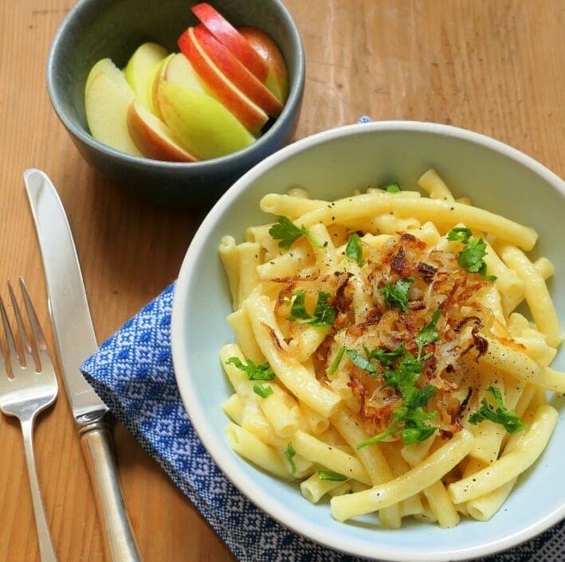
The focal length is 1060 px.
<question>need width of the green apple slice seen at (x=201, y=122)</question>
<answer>2.7 cm</answer>
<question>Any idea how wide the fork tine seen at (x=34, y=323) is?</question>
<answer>0.4 cm</answer>
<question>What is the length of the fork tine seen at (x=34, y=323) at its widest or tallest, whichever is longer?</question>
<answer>4.7 cm</answer>
